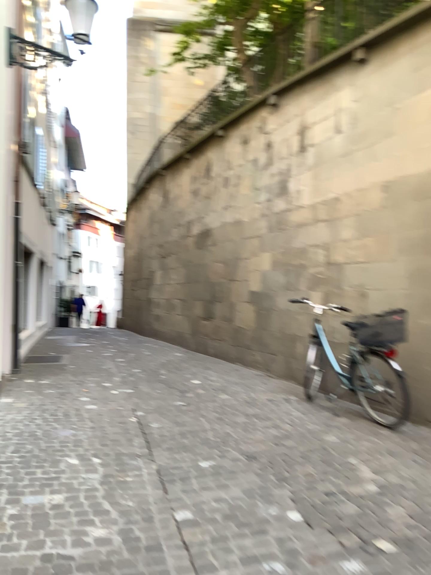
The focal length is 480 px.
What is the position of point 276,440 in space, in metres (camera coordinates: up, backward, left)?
(-1.33, -3.99, -0.52)

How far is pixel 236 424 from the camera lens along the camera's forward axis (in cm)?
444

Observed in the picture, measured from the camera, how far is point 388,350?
427 cm

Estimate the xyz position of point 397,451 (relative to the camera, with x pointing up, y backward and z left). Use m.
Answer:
(-1.33, -3.71, -1.42)

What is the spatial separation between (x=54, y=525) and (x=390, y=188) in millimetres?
4133

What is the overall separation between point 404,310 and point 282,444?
5.85 feet

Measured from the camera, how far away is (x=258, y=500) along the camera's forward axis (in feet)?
9.48

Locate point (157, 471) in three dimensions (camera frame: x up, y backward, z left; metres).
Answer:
(-1.34, -3.35, 0.40)

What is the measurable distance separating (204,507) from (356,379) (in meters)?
2.34

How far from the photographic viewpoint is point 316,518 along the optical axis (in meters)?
2.66

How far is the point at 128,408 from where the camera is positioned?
4.93m

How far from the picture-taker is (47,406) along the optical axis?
4.77 metres

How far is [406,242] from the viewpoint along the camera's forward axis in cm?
459

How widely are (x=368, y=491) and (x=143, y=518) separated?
141 centimetres

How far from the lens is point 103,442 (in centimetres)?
389

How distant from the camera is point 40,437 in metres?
3.87
